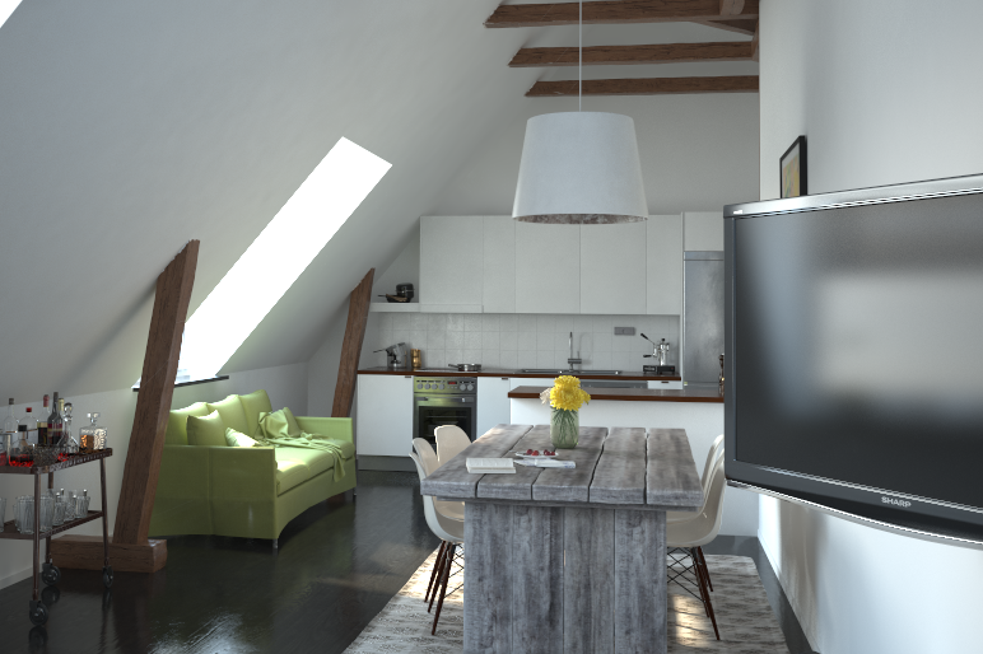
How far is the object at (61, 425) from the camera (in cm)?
572.1
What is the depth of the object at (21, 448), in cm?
535.0
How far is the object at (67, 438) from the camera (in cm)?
562.3
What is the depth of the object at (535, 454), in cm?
533.1
